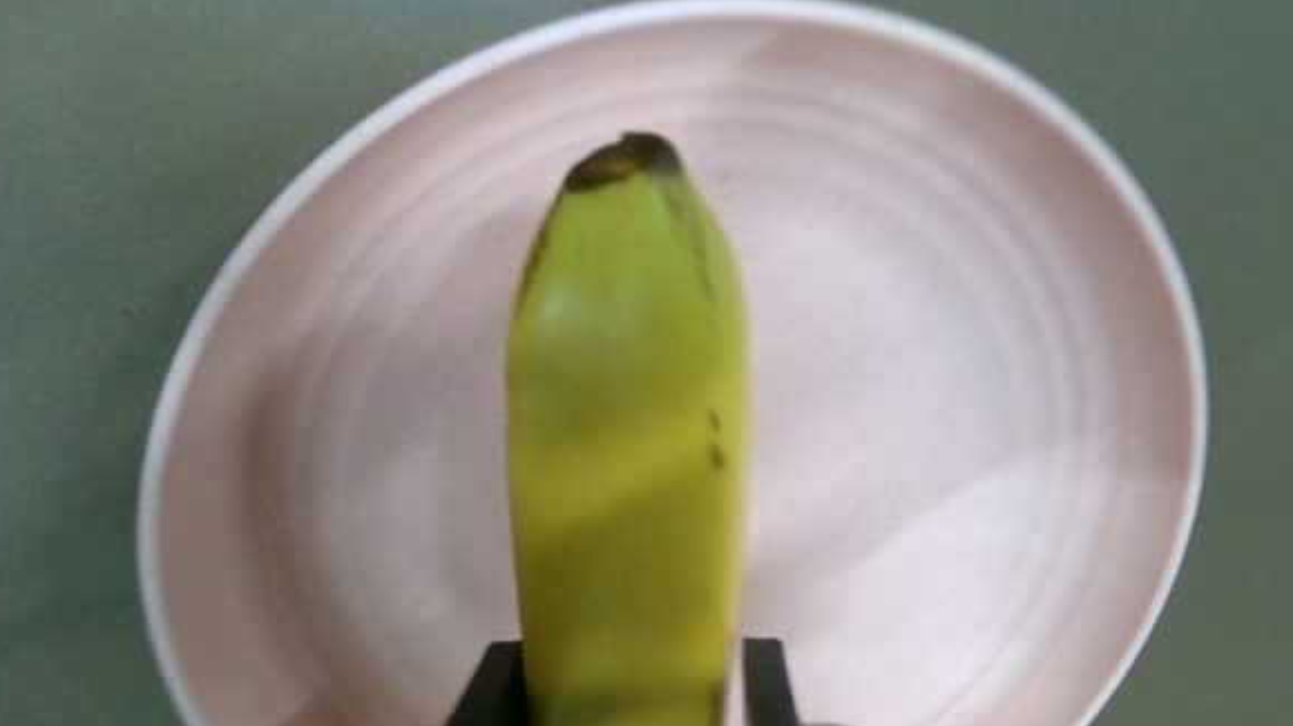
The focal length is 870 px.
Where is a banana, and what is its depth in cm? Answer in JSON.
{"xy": [626, 363], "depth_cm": 11.0}
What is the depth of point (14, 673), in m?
0.164
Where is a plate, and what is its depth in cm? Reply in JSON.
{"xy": [979, 356], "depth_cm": 17.1}
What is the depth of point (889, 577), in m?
0.190
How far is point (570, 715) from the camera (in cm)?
13.1
